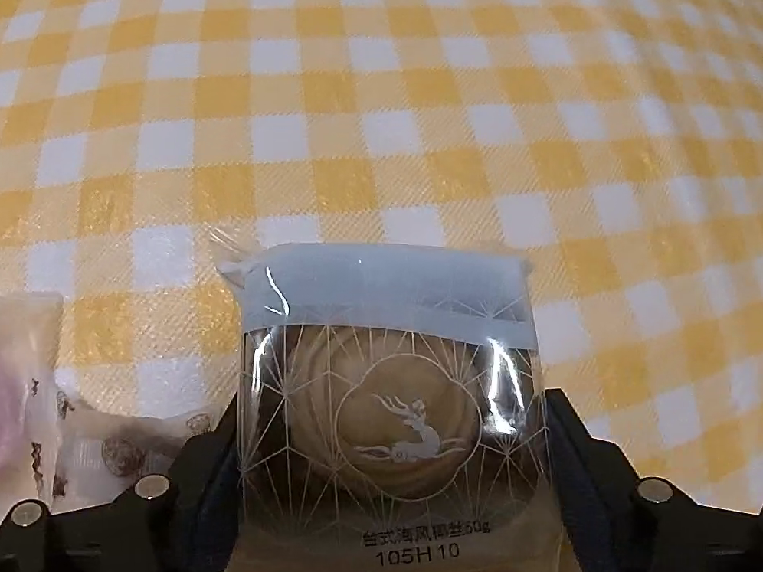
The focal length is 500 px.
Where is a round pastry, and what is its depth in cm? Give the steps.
Location: (382, 408)
Endpoints: (286, 405), (479, 422)
Apparent size = √((479 - 286)² + (422 - 405)²) = 194 px
Actual size ≈ 3.9 cm
Distance = focal length × actual size / apparent size = 500 × 3.9 / 194 = 10.1 cm
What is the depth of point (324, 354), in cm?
9.8
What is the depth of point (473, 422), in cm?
9.7
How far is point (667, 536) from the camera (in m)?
0.06
